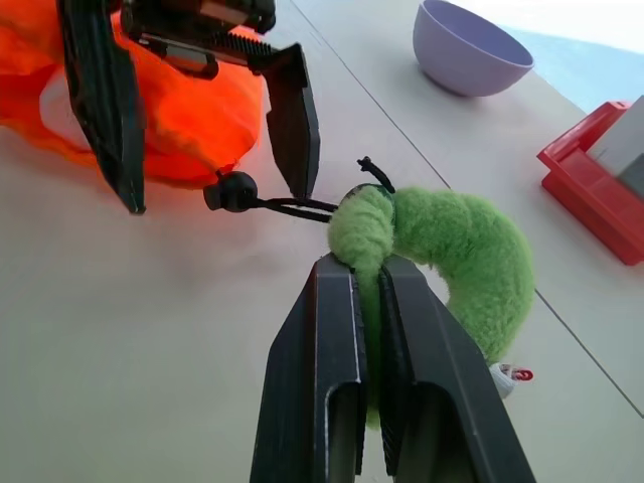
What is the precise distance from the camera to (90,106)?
0.417 feet

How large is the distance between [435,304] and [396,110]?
32.1cm

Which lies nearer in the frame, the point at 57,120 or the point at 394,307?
the point at 394,307

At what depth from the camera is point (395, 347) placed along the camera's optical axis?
0.210 feet

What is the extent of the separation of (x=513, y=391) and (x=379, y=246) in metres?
0.15

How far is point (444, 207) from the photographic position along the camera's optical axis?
108mm

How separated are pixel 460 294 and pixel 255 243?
0.12 meters

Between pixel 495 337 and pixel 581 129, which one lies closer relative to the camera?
pixel 495 337

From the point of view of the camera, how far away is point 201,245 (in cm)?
18.5

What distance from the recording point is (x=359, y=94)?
0.36 metres

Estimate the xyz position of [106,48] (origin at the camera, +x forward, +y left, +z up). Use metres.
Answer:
(0.126, 0.068, 0.061)

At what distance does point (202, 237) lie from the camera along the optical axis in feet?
0.62

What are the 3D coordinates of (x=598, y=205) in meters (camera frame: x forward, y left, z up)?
(0.327, -0.232, 0.029)

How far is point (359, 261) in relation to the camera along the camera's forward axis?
8.3 cm

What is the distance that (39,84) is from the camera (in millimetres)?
173

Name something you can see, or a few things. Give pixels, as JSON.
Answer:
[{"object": "fuzzy green ring", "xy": [453, 248]}]

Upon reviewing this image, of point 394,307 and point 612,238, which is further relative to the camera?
point 612,238

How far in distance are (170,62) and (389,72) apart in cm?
29.2
